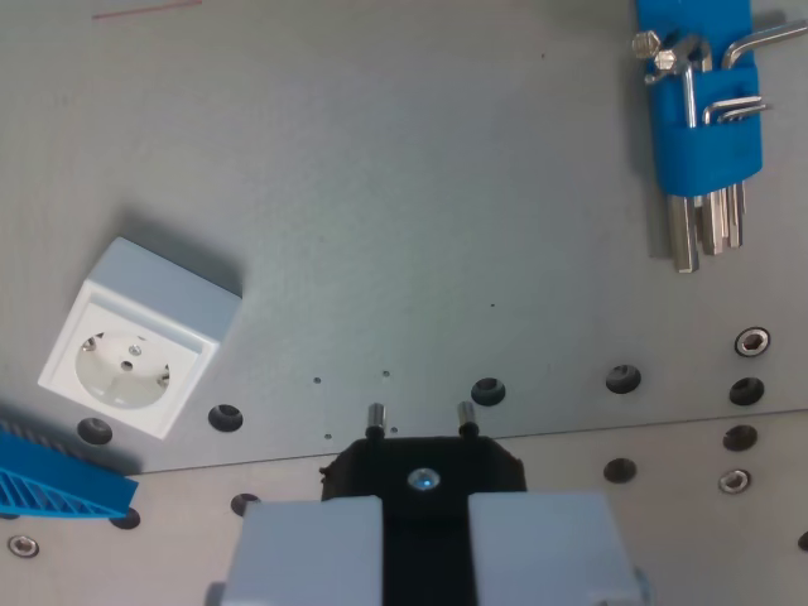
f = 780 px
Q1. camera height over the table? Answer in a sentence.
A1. The camera is at 337 mm.

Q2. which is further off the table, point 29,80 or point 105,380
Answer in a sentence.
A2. Point 105,380 is higher.

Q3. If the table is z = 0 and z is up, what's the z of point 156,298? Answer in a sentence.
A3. Its height is 35 mm.

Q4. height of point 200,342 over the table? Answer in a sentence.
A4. It's 47 mm up.

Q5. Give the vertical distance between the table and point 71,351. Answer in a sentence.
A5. It's 49 mm up.

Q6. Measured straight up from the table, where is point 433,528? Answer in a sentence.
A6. It's 251 mm up.

